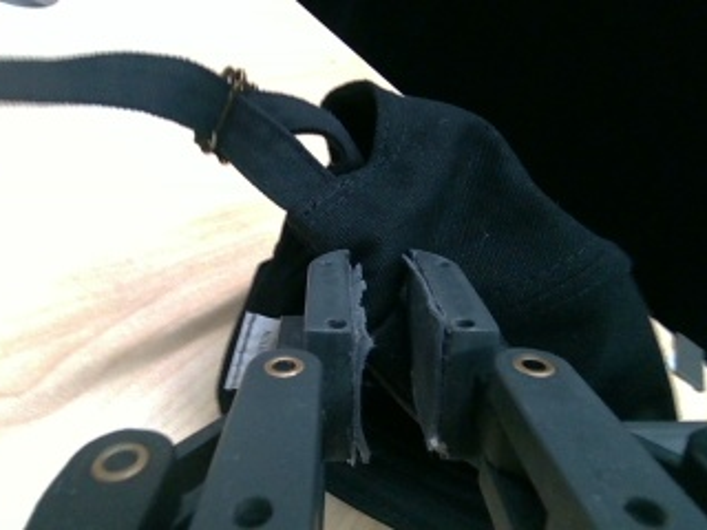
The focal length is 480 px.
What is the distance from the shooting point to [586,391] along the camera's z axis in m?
0.07

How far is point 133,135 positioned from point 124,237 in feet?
0.24

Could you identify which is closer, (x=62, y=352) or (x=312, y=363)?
(x=312, y=363)

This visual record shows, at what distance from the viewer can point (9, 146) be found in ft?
0.69

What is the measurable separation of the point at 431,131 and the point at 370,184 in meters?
0.02

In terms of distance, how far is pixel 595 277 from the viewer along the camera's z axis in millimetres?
112

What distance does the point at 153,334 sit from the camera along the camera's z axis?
18.4cm

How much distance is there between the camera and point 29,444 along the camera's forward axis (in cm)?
14.3

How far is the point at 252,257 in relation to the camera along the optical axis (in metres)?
0.23

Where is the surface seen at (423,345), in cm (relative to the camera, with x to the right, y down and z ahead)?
(1.3, 1.5, 9.1)

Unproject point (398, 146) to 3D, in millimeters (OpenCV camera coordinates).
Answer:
(11, -29, 120)

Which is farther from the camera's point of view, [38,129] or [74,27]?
[74,27]

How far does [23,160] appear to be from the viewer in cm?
21.0

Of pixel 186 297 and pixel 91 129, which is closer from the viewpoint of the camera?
pixel 186 297

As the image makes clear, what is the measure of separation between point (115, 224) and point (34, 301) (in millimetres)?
51

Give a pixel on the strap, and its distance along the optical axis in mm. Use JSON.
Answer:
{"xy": [135, 85], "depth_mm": 97}

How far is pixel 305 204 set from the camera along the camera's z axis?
4.48 inches

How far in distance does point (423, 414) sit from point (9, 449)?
0.13 metres
